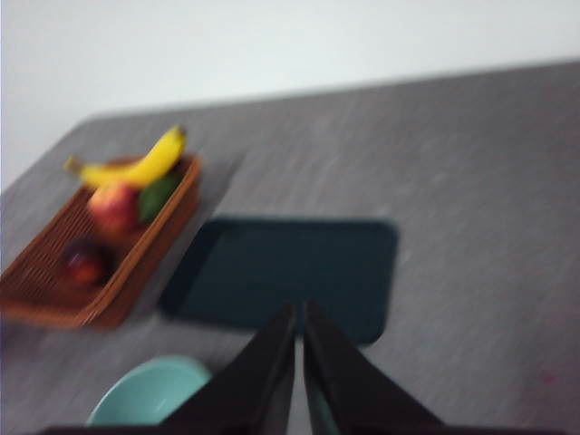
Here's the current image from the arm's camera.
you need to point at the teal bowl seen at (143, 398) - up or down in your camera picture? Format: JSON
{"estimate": "down"}
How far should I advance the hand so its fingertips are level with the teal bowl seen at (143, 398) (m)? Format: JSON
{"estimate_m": 0.179}
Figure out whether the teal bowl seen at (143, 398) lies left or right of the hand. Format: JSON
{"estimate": "left"}
